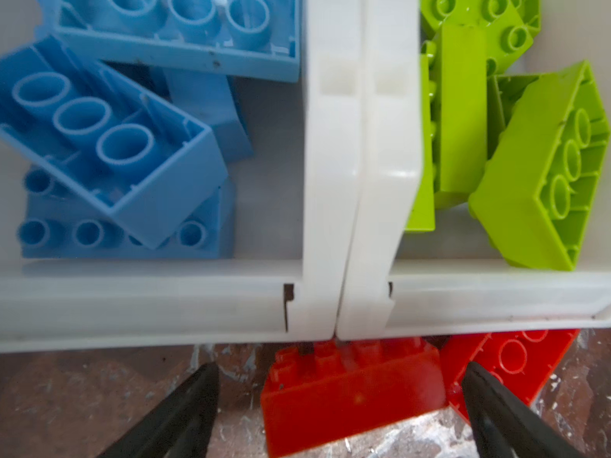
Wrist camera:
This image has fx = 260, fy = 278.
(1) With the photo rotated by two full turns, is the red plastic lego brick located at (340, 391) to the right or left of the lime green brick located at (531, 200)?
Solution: left
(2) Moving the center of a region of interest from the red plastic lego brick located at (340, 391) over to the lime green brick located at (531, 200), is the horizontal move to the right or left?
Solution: right
